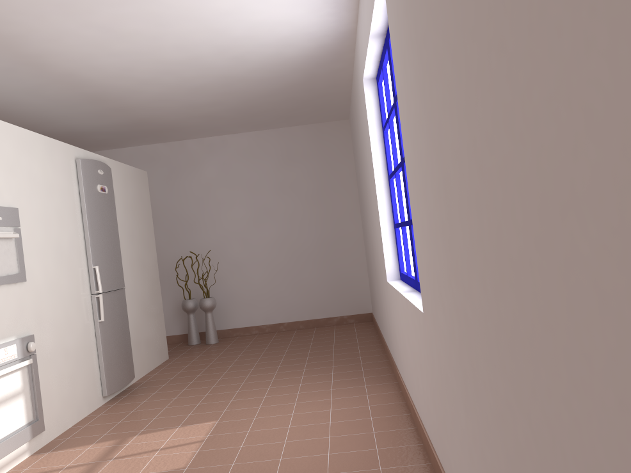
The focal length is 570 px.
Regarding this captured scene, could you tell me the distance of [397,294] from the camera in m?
3.30

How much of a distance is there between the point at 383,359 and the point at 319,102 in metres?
2.77

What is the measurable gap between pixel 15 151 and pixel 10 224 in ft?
1.61

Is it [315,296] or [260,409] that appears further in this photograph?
[315,296]

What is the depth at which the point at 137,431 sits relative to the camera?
356 centimetres

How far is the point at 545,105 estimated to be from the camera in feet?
2.54

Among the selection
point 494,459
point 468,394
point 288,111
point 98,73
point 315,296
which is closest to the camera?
point 494,459

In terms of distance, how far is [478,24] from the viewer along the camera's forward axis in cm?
104

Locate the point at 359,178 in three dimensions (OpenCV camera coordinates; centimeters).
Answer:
(48, -64, 626)

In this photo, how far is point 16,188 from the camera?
3.52m

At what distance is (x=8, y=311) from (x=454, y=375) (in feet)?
8.83

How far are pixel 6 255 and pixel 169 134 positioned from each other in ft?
11.8

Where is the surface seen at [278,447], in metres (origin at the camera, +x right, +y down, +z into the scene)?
(-0.19, 1.10, 2.96)

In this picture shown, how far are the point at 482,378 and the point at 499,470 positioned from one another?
0.20m

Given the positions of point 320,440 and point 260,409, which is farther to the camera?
point 260,409

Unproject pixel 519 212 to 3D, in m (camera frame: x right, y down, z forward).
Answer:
(0.34, -0.04, 0.94)

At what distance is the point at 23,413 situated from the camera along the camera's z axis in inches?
130

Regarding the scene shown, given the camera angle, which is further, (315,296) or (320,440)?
(315,296)

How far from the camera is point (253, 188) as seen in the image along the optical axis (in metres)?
7.05

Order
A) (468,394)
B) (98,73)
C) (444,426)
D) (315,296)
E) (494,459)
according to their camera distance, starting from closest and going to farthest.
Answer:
(494,459) → (468,394) → (444,426) → (98,73) → (315,296)

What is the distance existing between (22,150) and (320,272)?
4.01 metres

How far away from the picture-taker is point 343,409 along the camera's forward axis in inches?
137

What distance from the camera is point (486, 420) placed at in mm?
1364
